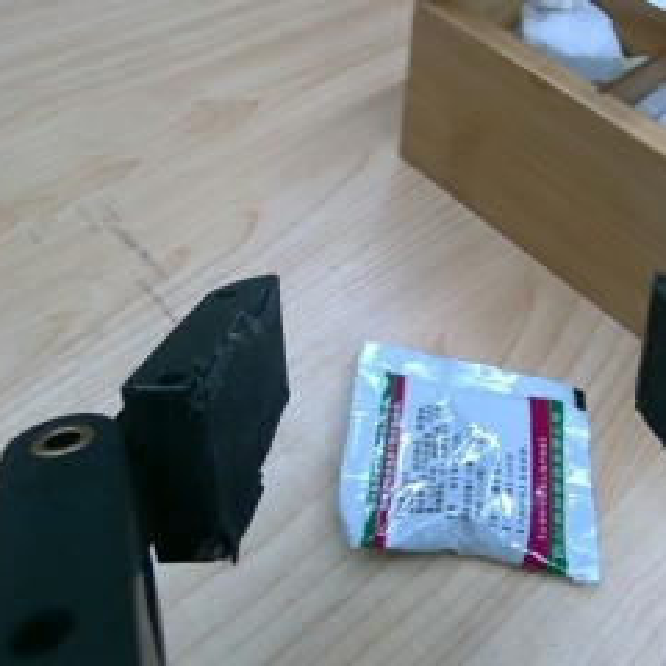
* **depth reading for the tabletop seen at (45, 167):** 26 cm
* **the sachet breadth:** 8 cm
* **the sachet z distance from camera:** 19 cm
